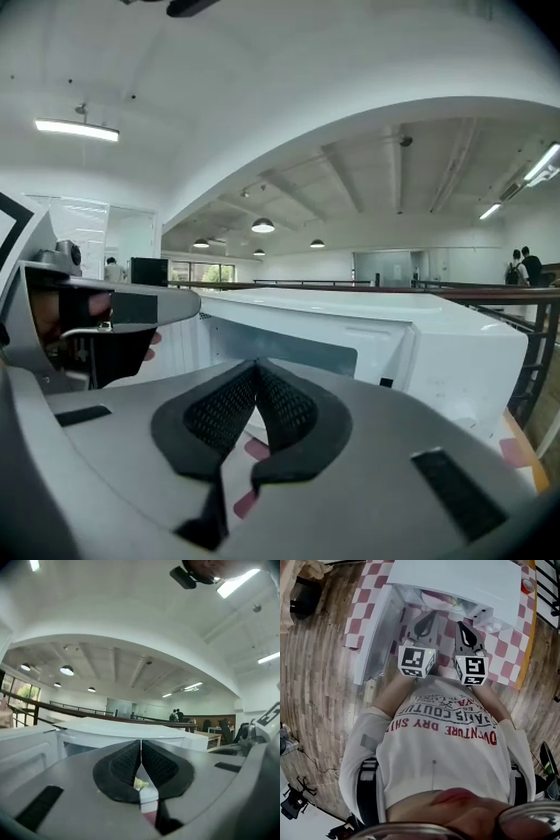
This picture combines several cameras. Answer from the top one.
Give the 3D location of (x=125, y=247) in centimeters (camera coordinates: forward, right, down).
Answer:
(261.3, -329.7, -70.2)

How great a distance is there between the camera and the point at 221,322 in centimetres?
37.1

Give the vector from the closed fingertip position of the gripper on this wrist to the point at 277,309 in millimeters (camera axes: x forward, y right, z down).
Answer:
(95, 20, -15)

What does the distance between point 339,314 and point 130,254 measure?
420.7 centimetres

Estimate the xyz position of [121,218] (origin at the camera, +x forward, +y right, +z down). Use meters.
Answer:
(2.399, -3.288, -1.317)

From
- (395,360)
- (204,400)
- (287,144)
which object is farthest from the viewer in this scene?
(287,144)

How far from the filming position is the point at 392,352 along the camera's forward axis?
13.4 cm

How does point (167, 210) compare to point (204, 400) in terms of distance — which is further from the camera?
point (167, 210)

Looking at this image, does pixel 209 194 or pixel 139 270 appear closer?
pixel 139 270

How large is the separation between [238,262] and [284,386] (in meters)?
5.88

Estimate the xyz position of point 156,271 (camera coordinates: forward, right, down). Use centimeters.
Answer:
(141.2, -126.6, -8.3)

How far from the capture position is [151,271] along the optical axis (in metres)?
1.37

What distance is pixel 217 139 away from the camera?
170.3 cm

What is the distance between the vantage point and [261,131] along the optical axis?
4.257 feet

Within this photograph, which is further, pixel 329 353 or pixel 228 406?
pixel 329 353

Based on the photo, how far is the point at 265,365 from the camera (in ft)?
0.31

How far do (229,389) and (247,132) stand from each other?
213.2 cm

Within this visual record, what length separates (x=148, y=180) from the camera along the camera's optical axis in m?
2.42

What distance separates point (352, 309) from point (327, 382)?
0.10m

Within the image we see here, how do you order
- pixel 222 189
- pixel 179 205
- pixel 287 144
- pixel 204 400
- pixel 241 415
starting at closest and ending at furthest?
1. pixel 204 400
2. pixel 241 415
3. pixel 287 144
4. pixel 222 189
5. pixel 179 205

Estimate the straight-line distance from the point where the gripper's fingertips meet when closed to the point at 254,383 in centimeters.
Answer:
1.9

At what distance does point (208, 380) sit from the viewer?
0.07m

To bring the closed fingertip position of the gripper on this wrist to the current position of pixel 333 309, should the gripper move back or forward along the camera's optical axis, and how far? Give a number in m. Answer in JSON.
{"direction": "forward", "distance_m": 0.061}

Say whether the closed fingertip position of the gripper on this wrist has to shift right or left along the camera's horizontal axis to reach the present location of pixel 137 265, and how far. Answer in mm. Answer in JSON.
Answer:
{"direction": "left", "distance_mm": 1365}

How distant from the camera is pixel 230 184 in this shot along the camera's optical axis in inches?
69.09

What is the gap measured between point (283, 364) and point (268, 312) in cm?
11.4

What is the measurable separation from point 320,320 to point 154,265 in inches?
71.05
